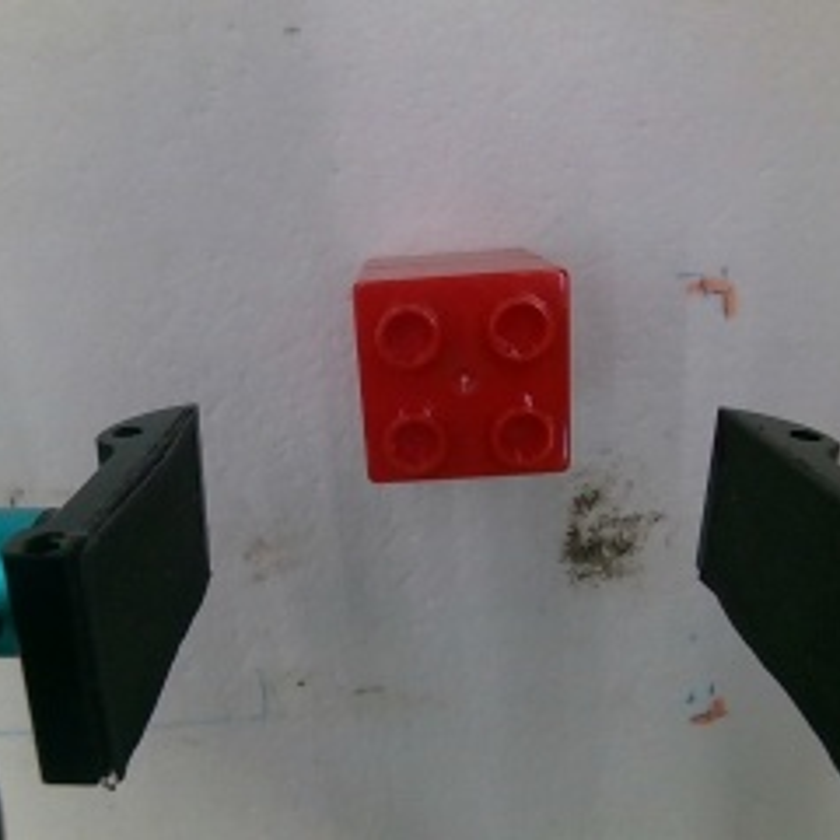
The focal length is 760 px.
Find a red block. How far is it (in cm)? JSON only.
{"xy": [463, 365], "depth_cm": 11.0}
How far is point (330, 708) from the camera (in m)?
0.174
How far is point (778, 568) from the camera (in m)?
0.087
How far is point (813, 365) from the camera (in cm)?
14.9
